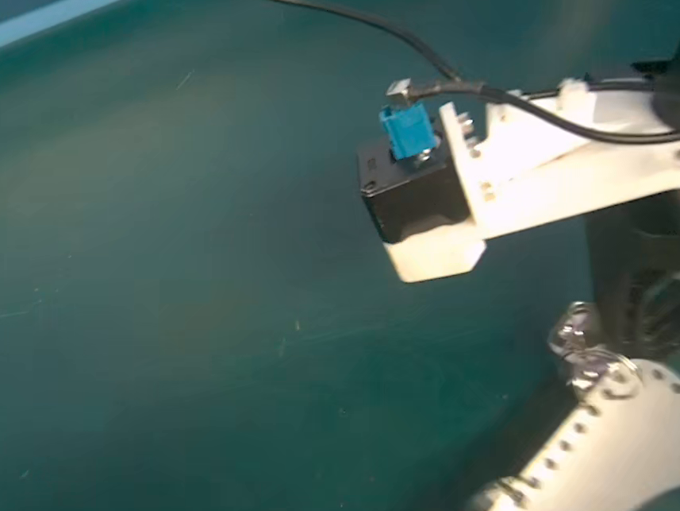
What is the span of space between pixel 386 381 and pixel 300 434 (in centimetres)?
4.8

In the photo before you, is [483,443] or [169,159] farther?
[169,159]

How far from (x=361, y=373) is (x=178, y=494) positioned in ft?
0.331

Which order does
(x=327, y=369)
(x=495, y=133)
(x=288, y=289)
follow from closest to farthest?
(x=495, y=133) < (x=327, y=369) < (x=288, y=289)

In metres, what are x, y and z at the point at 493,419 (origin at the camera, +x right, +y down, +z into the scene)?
(0.063, 0.068, 0.266)

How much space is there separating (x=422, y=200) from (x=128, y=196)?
0.639ft

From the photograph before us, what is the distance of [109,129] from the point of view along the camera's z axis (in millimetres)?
343

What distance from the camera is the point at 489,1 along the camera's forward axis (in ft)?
1.455

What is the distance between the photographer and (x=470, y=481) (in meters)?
0.249

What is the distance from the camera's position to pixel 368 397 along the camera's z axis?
0.262m

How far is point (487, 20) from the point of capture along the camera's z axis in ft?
1.412

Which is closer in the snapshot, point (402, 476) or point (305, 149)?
point (402, 476)

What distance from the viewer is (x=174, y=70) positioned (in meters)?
0.381

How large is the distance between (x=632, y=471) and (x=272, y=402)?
13.9 centimetres

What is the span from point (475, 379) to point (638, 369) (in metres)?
0.058

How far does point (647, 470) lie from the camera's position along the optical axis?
0.817ft

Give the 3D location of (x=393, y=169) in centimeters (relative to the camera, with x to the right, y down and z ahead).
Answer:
(1.5, -2.6, 19.7)

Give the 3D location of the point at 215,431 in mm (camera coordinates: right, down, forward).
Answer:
(-58, 77, 242)

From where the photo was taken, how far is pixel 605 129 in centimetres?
19.3

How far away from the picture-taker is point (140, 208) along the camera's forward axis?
12.17 inches

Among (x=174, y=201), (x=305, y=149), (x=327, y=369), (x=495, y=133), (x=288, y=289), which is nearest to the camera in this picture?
(x=495, y=133)

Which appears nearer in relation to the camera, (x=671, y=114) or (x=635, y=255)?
(x=671, y=114)

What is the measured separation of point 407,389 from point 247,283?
92 mm
